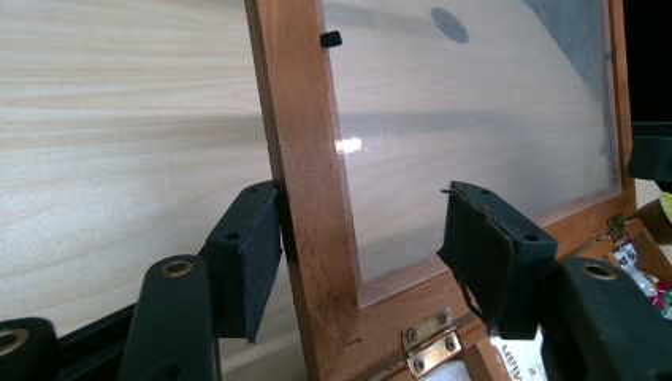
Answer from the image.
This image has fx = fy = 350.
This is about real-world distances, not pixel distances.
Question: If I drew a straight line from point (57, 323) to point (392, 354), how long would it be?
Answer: 11.0 cm

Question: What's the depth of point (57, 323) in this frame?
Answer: 11.4 cm

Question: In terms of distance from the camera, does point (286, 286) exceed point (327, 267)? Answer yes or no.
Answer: yes

